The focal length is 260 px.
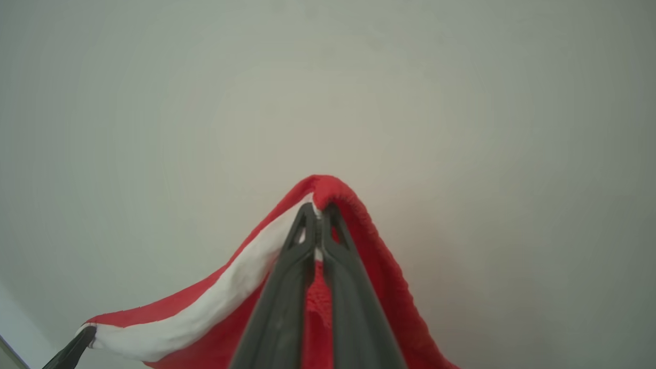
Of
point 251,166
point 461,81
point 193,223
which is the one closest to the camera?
point 461,81

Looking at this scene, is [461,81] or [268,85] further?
[268,85]

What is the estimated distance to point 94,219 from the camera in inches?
17.74

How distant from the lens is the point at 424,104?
323 mm

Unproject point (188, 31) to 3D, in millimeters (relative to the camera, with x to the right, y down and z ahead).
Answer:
(-196, -215, 359)

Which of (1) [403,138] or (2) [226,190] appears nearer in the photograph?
(1) [403,138]

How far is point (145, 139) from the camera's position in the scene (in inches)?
15.78

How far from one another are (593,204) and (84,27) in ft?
2.444

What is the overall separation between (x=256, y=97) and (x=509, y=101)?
319 mm

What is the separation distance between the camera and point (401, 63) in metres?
0.320

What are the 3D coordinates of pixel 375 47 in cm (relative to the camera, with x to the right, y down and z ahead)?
(5.9, -17.1, 32.3)

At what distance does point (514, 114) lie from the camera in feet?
1.005

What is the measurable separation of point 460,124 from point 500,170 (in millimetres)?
74

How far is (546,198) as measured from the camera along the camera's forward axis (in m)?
0.312

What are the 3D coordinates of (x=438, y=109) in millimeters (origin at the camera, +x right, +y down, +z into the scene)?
(136, -92, 320)

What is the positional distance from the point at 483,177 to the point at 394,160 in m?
0.110

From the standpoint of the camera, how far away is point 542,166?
30.9 cm

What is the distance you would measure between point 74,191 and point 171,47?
315mm

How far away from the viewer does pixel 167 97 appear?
38.2 cm

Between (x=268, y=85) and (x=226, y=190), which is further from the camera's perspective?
(x=226, y=190)

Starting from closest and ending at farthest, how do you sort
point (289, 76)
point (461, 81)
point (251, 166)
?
1. point (461, 81)
2. point (289, 76)
3. point (251, 166)

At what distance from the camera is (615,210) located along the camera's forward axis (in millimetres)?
296

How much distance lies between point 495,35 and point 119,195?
0.589 meters
